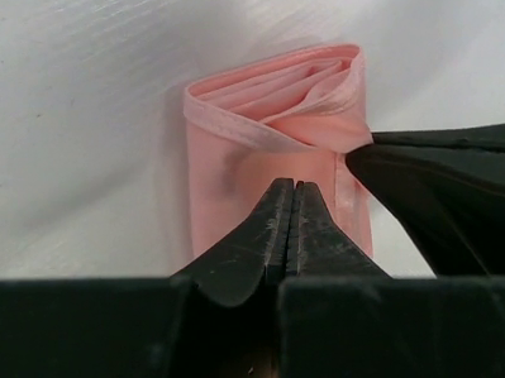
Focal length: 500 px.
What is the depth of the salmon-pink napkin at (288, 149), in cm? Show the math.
Actual size ≈ 5.8 cm
Edges: (188, 151), (352, 149)
Size in the image = sqrt((352 - 188)^2 + (151 - 149)^2) = 164 px
Distance = focal length * actual size / size in the image = 500 * 5.8 / 164 = 17.7 cm
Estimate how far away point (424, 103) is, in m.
0.255
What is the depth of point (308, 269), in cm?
8.1
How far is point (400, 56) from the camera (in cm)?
23.5
